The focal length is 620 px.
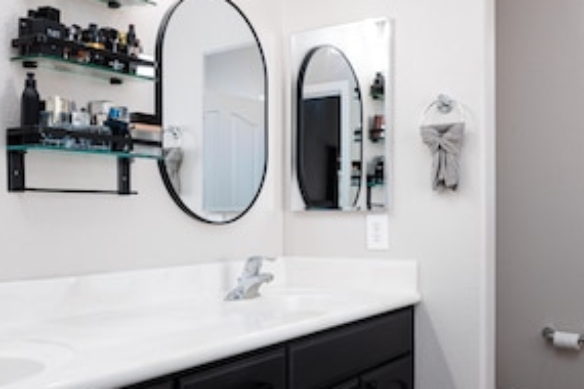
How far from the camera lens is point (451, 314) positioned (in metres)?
1.99

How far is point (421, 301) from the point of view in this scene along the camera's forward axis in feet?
6.70

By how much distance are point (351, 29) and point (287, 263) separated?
0.89m

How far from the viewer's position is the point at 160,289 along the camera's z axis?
6.07ft

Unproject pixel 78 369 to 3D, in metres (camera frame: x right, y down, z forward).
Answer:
(-0.35, 0.29, 1.05)

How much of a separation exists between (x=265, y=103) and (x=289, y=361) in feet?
3.70

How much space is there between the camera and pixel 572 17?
2.80 metres

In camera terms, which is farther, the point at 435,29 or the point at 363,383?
the point at 435,29

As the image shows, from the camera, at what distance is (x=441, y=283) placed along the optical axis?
6.62 feet

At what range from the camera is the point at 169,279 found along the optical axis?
1.88 meters

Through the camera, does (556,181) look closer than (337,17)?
No

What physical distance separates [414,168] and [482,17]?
1.75 ft

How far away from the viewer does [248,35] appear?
224 centimetres

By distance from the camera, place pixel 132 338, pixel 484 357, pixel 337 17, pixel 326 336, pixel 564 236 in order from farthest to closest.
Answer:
pixel 564 236
pixel 337 17
pixel 484 357
pixel 326 336
pixel 132 338

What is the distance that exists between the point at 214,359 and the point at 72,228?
2.09ft

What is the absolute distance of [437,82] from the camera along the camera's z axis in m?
2.05

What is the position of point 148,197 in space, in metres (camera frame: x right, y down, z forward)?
(-0.42, 0.01, 1.86)

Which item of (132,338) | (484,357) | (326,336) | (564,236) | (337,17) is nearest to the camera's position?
(132,338)

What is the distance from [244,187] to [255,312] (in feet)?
1.94

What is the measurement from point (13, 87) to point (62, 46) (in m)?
0.15

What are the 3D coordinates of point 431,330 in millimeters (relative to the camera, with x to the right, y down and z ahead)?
(471, 458, 2027)

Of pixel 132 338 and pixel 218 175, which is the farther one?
pixel 218 175

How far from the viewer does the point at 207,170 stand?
2.05 m
